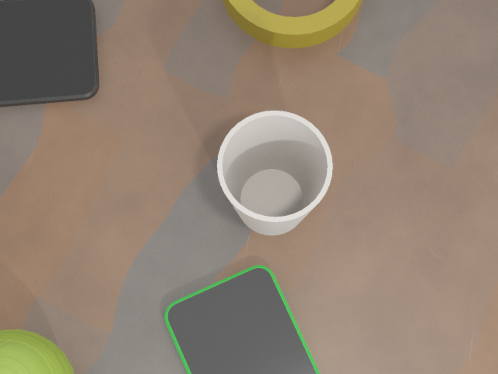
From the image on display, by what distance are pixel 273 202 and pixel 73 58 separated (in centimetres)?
16.6

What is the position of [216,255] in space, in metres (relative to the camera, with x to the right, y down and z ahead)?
(-0.021, 0.044, 0.691)

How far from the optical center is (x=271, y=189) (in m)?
0.70

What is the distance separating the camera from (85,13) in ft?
2.37

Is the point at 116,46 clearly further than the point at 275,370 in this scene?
Yes

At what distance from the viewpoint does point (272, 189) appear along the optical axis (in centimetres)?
69.7

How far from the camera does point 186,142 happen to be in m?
0.71

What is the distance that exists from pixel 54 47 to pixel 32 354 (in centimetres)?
21.7

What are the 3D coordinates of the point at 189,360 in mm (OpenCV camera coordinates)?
(-37, 108, 666)

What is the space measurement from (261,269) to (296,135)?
0.09 metres

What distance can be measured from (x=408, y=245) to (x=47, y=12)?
0.948ft

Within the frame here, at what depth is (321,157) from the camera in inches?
24.74

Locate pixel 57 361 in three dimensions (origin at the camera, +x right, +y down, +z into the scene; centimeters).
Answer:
(-11.2, 10.2, 62.2)

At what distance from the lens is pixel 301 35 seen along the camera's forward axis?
0.70m

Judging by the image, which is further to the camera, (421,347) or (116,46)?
(116,46)

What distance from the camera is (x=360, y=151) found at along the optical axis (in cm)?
70.8

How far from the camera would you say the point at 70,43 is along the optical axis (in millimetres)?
718

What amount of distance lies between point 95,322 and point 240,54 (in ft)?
0.67

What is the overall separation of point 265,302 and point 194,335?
49mm

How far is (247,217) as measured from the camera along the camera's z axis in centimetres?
62.4

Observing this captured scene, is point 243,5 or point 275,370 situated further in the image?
point 243,5
